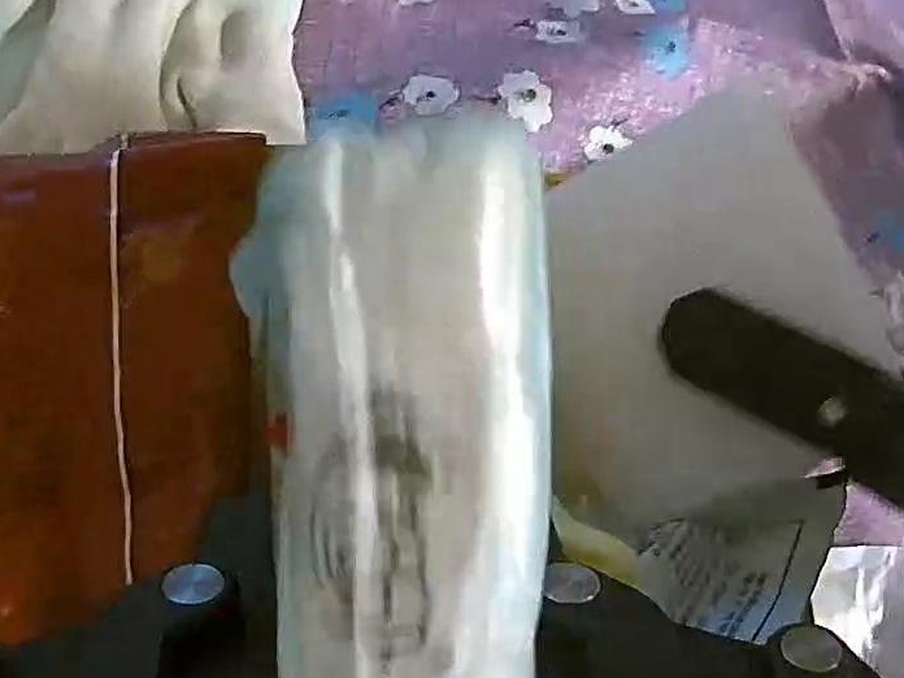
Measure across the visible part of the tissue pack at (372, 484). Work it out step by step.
Actual size ≈ 2.5 cm
Endpoints: (271, 491), (551, 472)
Size in the image = √((551 − 271)² + (491 − 472)²) = 281 px
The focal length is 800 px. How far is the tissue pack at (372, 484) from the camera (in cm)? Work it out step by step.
Depth = focal length × actual size / size in the image = 800 × 2.5 / 281 = 7.1 cm
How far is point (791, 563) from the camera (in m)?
0.12
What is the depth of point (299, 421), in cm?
6.9
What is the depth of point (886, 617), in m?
0.18
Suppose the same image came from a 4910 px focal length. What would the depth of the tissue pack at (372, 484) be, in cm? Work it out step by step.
Depth = focal length × actual size / size in the image = 4910 × 2.5 / 281 = 43.7 cm
